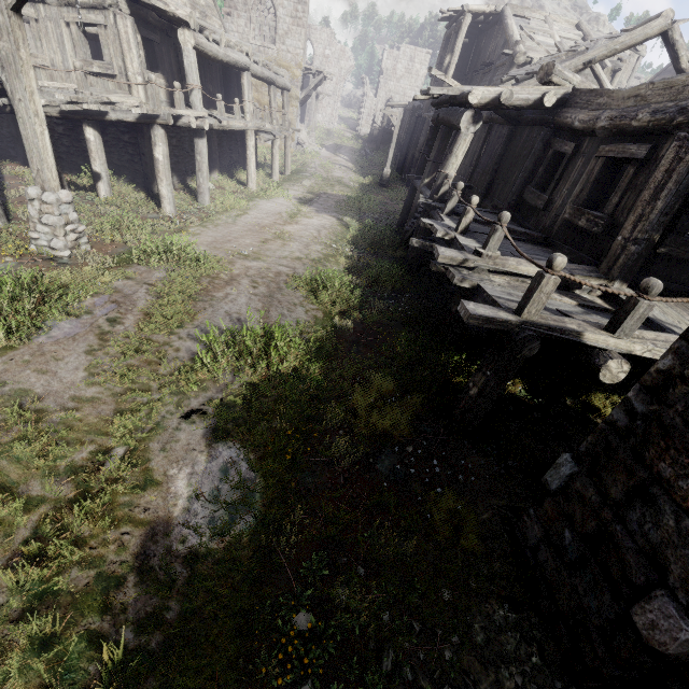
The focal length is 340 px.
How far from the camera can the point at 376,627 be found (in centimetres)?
278

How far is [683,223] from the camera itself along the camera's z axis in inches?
221

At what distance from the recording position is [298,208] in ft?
48.4

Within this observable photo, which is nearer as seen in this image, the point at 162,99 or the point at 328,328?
the point at 328,328

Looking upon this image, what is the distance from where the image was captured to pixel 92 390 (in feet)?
13.7

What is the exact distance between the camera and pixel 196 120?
11.3 meters

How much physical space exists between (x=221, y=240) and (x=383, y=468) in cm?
778

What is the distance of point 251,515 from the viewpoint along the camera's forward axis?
3.31m

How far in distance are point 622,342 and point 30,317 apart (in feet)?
25.3

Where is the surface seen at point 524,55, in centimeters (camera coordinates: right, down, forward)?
(910, -1459, 1739)

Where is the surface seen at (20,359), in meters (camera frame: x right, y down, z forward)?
(-4.07, 0.18, 4.34)

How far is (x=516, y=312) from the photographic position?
425 centimetres

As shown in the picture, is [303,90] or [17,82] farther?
[303,90]

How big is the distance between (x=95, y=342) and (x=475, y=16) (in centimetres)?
2970

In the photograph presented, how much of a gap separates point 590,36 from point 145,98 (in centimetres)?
2396

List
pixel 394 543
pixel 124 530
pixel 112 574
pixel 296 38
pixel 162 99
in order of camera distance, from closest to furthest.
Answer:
pixel 112 574
pixel 124 530
pixel 394 543
pixel 162 99
pixel 296 38

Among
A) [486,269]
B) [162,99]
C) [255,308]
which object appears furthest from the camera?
[162,99]

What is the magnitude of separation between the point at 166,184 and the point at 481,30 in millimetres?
25599

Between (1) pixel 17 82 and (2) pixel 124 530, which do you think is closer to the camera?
(2) pixel 124 530

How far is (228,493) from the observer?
11.3 ft

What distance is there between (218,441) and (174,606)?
155cm

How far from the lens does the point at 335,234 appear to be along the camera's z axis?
485 inches

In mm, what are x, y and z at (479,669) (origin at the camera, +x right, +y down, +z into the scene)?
(1086, 2609, 2770)
